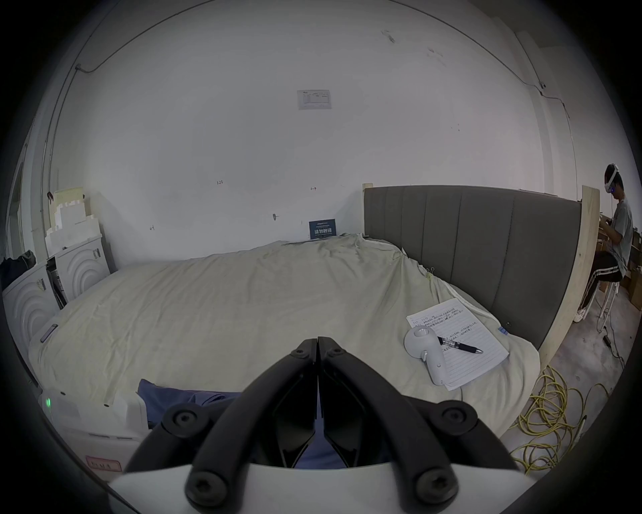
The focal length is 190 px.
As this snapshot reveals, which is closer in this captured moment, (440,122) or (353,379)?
(353,379)

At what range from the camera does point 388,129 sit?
3.672 ft

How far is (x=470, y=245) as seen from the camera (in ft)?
1.26

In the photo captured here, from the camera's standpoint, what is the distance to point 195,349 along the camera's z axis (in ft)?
1.16

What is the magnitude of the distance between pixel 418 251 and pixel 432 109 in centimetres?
142.3

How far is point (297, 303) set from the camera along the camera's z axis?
1.701ft

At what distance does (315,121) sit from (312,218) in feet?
2.16

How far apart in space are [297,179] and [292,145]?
23.1 cm

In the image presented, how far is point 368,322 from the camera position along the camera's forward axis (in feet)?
1.36

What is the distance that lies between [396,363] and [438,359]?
0.258 ft

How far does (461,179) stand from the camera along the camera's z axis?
4.335 ft

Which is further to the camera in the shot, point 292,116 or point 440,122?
point 440,122

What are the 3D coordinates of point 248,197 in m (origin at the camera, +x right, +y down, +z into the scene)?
(-0.470, -0.386, 1.131)

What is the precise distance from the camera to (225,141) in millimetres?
983

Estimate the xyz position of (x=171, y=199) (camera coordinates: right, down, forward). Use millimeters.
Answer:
(-1056, -404, 1025)

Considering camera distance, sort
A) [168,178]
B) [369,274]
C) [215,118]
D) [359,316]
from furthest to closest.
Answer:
1. [168,178]
2. [215,118]
3. [369,274]
4. [359,316]

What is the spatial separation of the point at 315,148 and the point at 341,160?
0.19 metres

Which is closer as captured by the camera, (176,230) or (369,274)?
(369,274)

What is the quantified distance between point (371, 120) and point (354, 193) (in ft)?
1.84

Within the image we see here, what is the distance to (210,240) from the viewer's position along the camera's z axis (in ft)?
3.82

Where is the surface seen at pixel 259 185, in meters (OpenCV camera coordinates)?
(-0.396, -0.458, 1.122)

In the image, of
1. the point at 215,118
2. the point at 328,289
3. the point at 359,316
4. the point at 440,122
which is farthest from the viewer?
the point at 440,122

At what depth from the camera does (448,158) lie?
1246 millimetres
